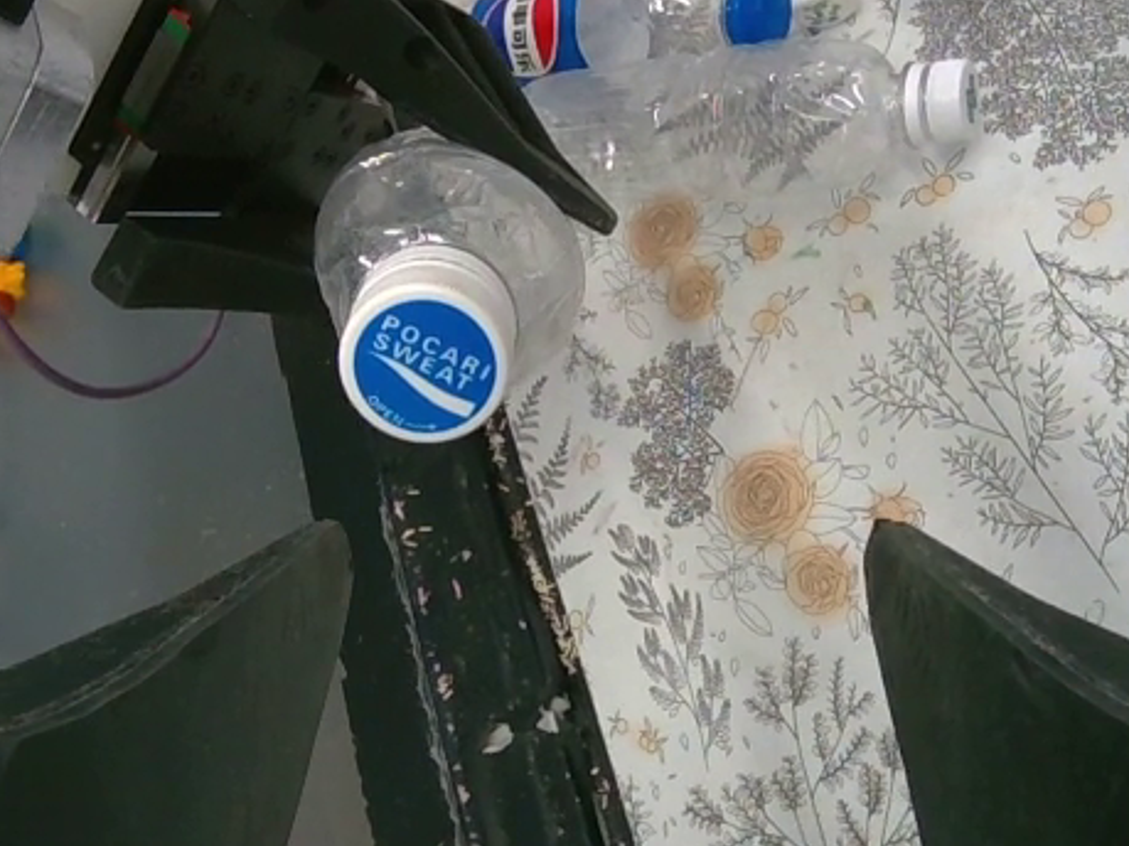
<question>Suppose someone mistakenly exchanged the positions of the white cap located at (431,320) and the blue-labelled bottle located at (640,8). Would the blue-labelled bottle located at (640,8) end up on the left or right of the white cap located at (431,320) from this camera's view?
A. left
B. right</question>
<answer>A.</answer>
<question>Reading this photo right to left, which comes first, the white cap located at (431,320) or the blue-labelled bottle located at (640,8)?
A. the blue-labelled bottle
B. the white cap</question>
<answer>A.</answer>
<question>Compared with the blue-labelled bottle located at (640,8), does the white cap located at (431,320) need the focus ring turned more toward minimum focus?
A. no
B. yes</question>
<answer>B.</answer>
